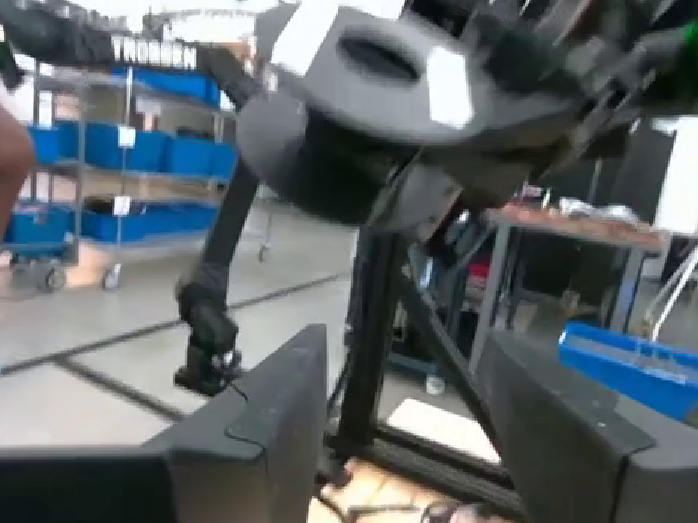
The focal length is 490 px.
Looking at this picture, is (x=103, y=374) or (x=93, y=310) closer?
(x=103, y=374)

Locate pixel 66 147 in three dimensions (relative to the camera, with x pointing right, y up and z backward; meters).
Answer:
(-1.798, 0.729, -3.131)

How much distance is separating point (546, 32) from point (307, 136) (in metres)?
0.11

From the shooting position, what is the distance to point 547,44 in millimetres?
179

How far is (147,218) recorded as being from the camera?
3621 mm

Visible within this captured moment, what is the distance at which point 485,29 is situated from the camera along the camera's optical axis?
19.0 cm

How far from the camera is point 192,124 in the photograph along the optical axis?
3.96 metres

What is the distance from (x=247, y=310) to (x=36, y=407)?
1535 millimetres

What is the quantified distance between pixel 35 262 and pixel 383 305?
327.2cm

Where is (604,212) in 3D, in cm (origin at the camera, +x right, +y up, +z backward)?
(115.1, 21.8, -213.4)

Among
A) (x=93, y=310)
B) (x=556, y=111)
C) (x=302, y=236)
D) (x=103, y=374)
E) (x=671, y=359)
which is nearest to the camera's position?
(x=556, y=111)

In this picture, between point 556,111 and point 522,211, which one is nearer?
point 556,111

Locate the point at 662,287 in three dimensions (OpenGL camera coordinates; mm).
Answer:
(2660, -222, -3988)

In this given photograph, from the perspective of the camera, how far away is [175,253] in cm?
450.8

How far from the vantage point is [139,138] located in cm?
329.7

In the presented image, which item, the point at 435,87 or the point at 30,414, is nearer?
the point at 435,87

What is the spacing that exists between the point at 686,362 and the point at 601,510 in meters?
2.16

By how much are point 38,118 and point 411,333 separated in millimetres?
2893

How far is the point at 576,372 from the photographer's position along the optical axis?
0.08m

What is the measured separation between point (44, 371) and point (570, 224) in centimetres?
239.3

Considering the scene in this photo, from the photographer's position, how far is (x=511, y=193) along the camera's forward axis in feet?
0.68

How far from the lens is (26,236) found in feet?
9.71

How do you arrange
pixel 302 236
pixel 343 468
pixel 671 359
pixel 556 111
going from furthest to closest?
pixel 302 236 → pixel 671 359 → pixel 343 468 → pixel 556 111
